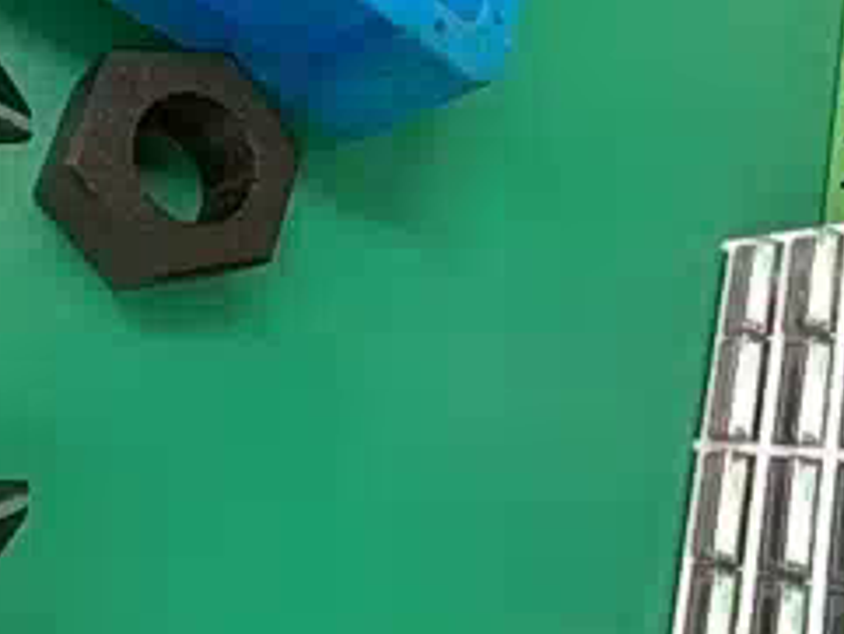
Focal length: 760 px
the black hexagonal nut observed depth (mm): 290
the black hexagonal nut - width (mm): 96
